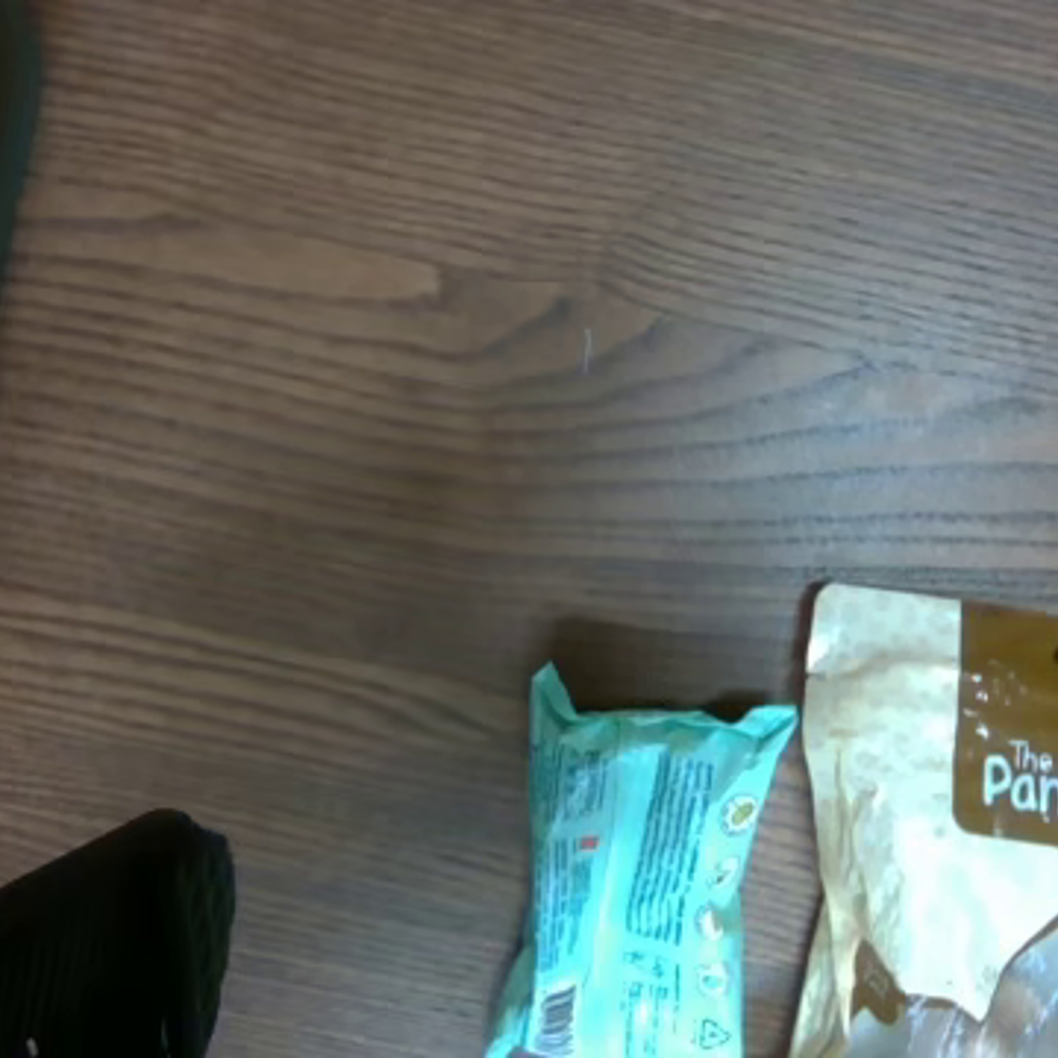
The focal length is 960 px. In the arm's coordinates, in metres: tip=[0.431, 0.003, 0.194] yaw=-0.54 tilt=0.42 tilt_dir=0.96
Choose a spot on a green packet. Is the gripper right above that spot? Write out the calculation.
Green packet: at (648, 783)
Going straight down, the gripper lands at: (647, 615)
Offset right in the image: about 0.000 m
Offset up in the image: about -0.043 m
Image right, in the arm's axes = (cos(yaw), sin(yaw)) = (cos(-0.54), sin(-0.54)) = (0.858, -0.514)
Image up, in the arm's axes = (-sin(yaw), cos(yaw)) = (0.514, 0.858)
Move = offset right * image right + offset up * image up = 0.000 * (0.858, -0.514) + (-0.043) * (0.514, 0.858) = (-0.022, -0.037) m
Target = tip + move = (0.431, 0.003) + (-0.022, -0.037) = (0.409, -0.034) m
Length of the move = sqrt((-0.022)^2 + (-0.037)^2) = 0.043 m
Lined up (within 0.02 m)? 0.043 >= 0.02, so no
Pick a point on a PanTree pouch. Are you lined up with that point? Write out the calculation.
PanTree pouch: at (1018, 736)
Going straight down, the gripper lands at: (647, 615)
Offset right in the image: about 0.107 m
Offset up in the image: about -0.030 m
Image right, in the arm's axes = (cos(yaw), sin(yaw)) = (cos(-0.54), sin(-0.54)) = (0.858, -0.514)
Image up, in the arm's axes = (-sin(yaw), cos(yaw)) = (0.514, 0.858)
Move = offset right * image right + offset up * image up = 0.107 * (0.858, -0.514) + (-0.030) * (0.514, 0.858) = (0.076, -0.081) m
Target = tip + move = (0.431, 0.003) + (0.076, -0.081) = (0.507, -0.078) m
Length of the move = sqrt(0.076^2 + (-0.081)^2) = 0.111 m
Lined up (within 0.02 m)? 0.111 >= 0.02, so no
